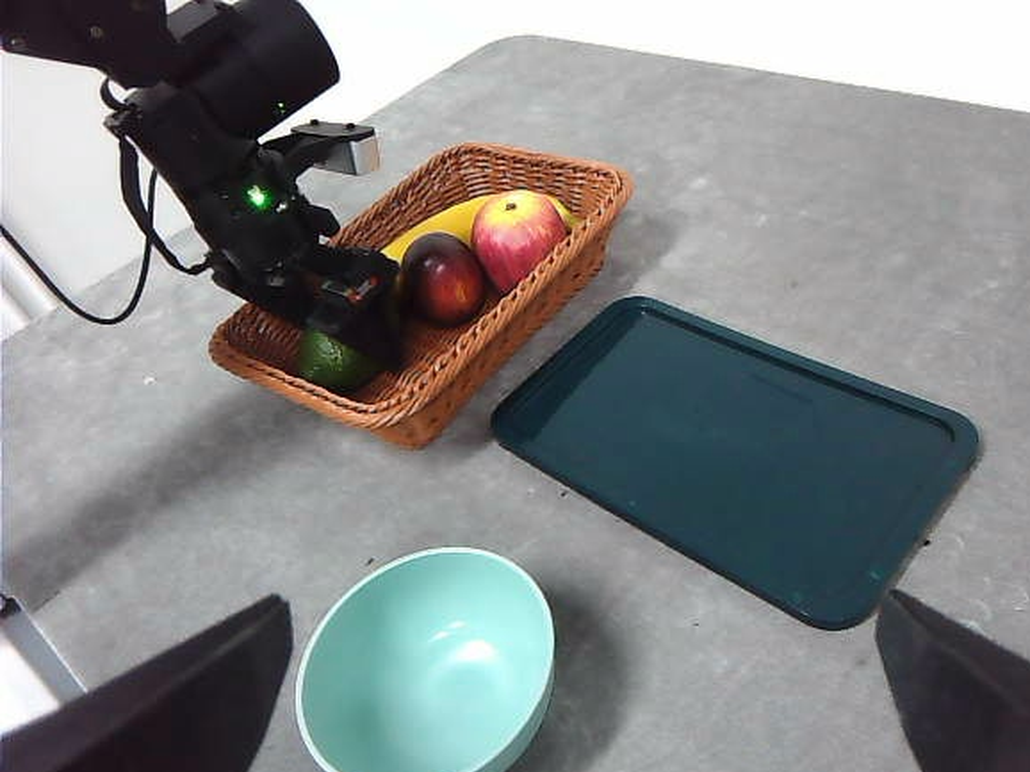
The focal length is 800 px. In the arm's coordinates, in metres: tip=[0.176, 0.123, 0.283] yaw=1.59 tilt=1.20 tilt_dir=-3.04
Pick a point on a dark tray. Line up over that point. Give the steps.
Dark tray: pixel (735, 457)
Going straight down, the gripper lands: below the image
Error right in the image ≈ 0.039 m
Error up in the image ≈ 0.267 m
Image right, in the arm's axes = (cos(yaw), sin(yaw)) = (cos(1.59), sin(1.59)) = (-0.019, 1.000)
Image up, in the arm's axes = (-sin(yaw), cos(yaw)) = (-1.000, -0.019)
Move = error right · image right + error up · image up = 0.039 · (-0.019, 1.000) + 0.267 · (-1.000, -0.019) = (-0.268, 0.034) m
Goal = tip + move = (0.176, 0.123) + (-0.268, 0.034) = (-0.092, 0.157) m
Length of the move = √((-0.268)² + 0.034²) = 0.270 m
Lined up before the move (within 0.02 m)? 0.270 ≥ 0.02, so no
